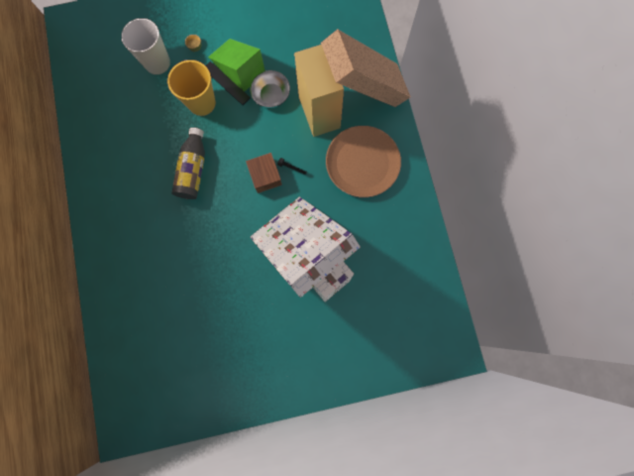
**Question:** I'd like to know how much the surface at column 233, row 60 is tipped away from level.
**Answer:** 37 degrees

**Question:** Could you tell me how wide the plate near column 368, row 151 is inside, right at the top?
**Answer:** 16 cm

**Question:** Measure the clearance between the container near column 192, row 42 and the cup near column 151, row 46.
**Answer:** 5 cm

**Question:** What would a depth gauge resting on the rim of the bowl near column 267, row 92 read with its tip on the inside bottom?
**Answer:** 2 cm

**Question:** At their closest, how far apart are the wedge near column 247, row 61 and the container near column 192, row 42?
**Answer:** 3 cm

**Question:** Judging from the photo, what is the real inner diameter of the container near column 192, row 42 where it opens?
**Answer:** 3 cm

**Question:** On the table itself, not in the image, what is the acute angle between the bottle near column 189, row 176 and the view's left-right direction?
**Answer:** 82 degrees

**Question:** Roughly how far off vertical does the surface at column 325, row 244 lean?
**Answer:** 40 degrees

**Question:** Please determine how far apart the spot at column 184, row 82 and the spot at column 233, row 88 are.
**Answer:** 11 cm

